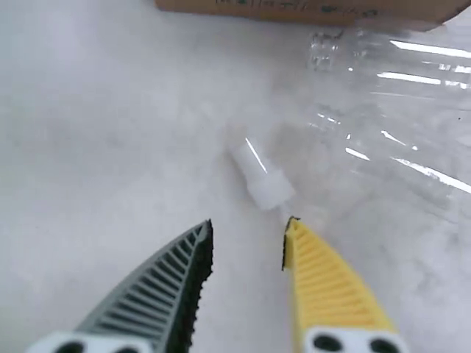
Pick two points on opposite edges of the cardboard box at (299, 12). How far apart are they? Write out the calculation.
Actual span ≈ 13.4 cm
Endpoints: (196, 12), (459, 12)
Span in the image = 459 - 196 = 263 px
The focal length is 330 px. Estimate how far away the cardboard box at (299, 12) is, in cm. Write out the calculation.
Depth = focal length * actual span / span in the image = 330 * 13.4 / 263 = 16.8 cm
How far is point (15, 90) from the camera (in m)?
0.184
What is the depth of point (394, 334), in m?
0.075
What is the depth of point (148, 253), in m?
0.197
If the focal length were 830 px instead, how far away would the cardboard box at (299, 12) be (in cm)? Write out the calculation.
Depth = focal length * actual span / span in the image = 830 * 13.4 / 263 = 42.3 cm
